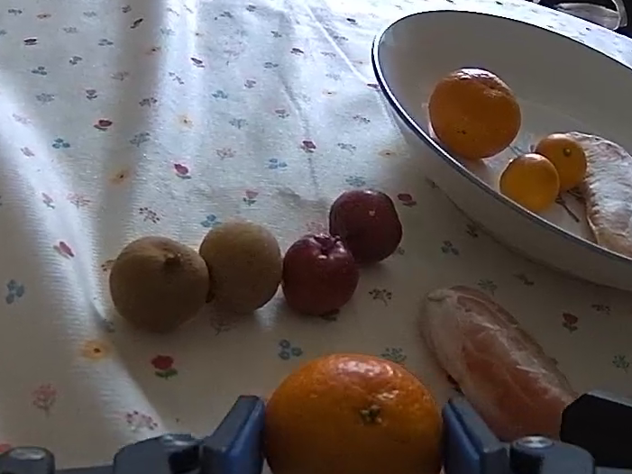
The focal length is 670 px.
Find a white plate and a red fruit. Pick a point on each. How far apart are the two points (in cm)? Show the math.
White plate: at (567, 85), depth ~ 35.4 cm
Red fruit: at (321, 272), depth ~ 20.0 cm
Difference in the image plane ~ 16.3 cm
Depth difference = 35.4 - 20.0 = 15.4 cm
Straight-line distance = sqrt(difference in the image plane**2 + depth difference**2) = sqrt(16.3**2 + 15.4**2) = 22.4 cm
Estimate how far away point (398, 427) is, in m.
0.133
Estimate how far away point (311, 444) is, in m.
0.133
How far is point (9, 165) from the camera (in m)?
0.199
